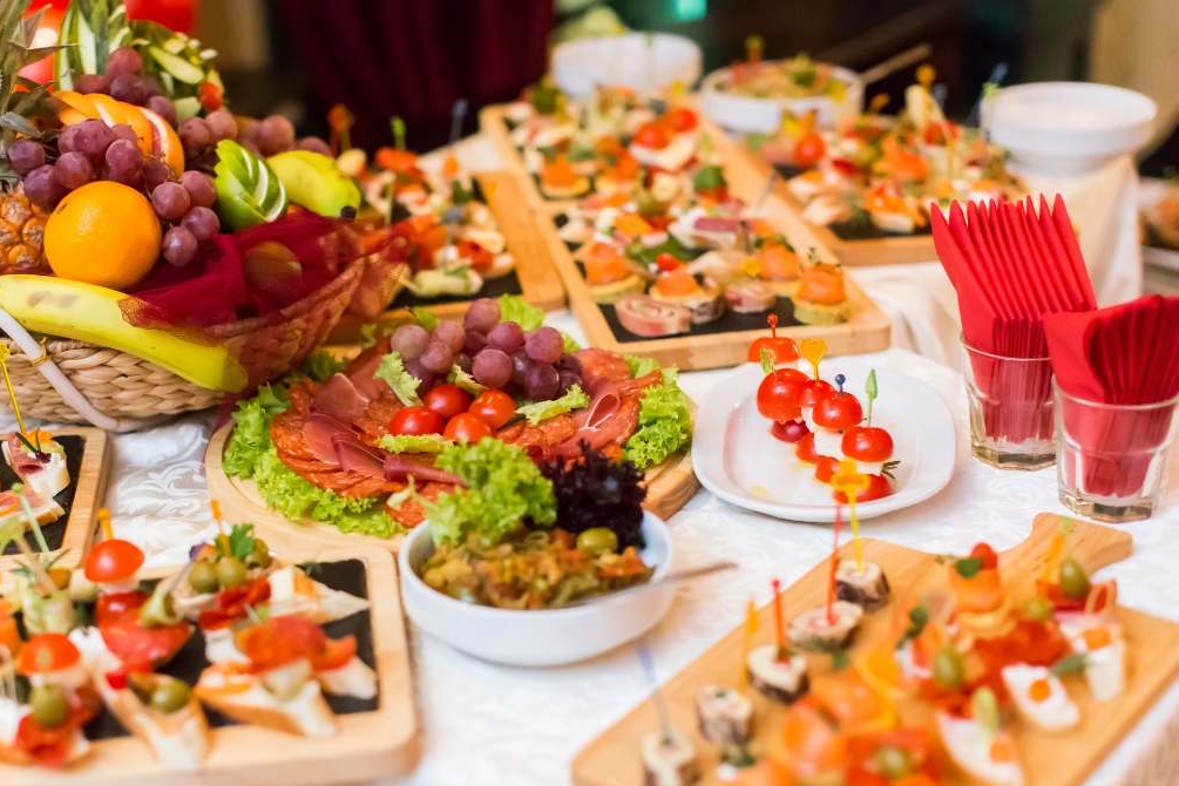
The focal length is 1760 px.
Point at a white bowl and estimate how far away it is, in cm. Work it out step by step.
Pixel: (539, 622)
Edges: (406, 614), (668, 608)
Apparent size = sqrt((668 - 406)^2 + (614 - 608)^2) = 262 px
Real size: about 15.0 cm
Distance from the camera = focal length * real size / apparent size = 1760 * 15.0 / 262 = 100.8 cm
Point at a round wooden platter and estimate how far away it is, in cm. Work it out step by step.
Pixel: (306, 534)
Edges: (222, 508), (699, 482)
Apparent size = sqrt((699 - 222)^2 + (508 - 482)^2) = 478 px
Real size: about 32.4 cm
Distance from the camera = focal length * real size / apparent size = 1760 * 32.4 / 478 = 119.3 cm
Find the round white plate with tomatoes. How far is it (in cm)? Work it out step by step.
Pixel: (798, 481)
Edges: (691, 445), (953, 439)
Apparent size = sqrt((953 - 691)^2 + (445 - 439)^2) = 262 px
Real size: about 18.2 cm
Distance from the camera = focal length * real size / apparent size = 1760 * 18.2 / 262 = 122.3 cm
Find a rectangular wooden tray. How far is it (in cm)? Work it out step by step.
Pixel: (737, 339)
Edges: (566, 283), (883, 314)
Apparent size = sqrt((883 - 566)^2 + (314 - 283)^2) = 319 px
Real size: about 25.6 cm
Distance from the camera = focal length * real size / apparent size = 1760 * 25.6 / 319 = 141.2 cm
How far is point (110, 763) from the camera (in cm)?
96.8
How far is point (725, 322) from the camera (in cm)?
143.2
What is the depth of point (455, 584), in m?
1.030
